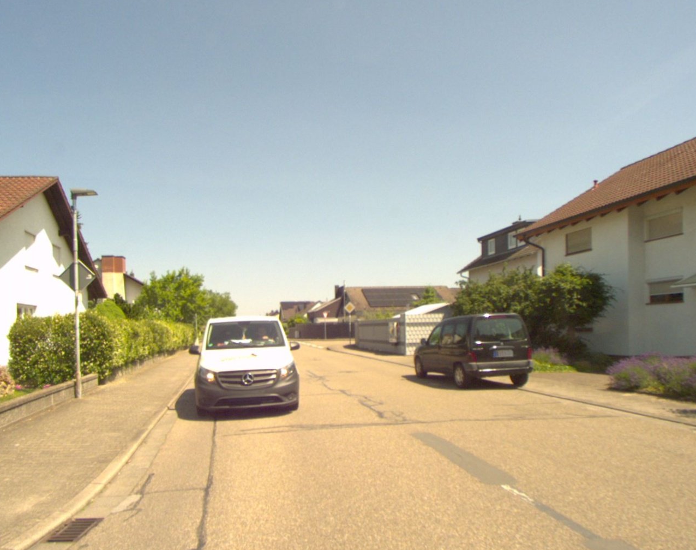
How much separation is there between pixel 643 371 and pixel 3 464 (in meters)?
11.8

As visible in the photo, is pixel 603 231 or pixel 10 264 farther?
pixel 603 231

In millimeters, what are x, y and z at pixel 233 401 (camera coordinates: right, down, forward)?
(-1961, 2141, 8015)

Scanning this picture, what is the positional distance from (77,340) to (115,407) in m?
1.77

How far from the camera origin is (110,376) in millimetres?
13458

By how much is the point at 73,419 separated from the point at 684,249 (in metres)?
18.0

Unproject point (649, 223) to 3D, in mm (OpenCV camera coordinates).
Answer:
(9963, -1537, 18299)

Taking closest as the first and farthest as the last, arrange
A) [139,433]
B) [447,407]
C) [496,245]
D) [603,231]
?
[139,433]
[447,407]
[603,231]
[496,245]

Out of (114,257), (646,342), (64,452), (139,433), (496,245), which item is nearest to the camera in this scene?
(64,452)

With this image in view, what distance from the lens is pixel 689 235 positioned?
16.8m

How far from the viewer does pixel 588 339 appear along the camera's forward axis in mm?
19868

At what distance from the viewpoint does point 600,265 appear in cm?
1947

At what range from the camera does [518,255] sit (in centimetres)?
3412

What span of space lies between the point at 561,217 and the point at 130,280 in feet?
138

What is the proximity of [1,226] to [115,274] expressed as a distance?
119 ft

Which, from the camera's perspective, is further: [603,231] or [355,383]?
[603,231]

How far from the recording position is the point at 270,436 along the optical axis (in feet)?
24.7

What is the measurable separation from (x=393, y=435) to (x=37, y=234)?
17.6 meters

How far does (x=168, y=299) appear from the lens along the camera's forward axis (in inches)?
1530

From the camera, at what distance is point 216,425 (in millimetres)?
8414

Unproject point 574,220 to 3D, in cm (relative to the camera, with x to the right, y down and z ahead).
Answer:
(812, -184, 1970)

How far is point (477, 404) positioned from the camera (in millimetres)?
10700

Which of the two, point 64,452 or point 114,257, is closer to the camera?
point 64,452
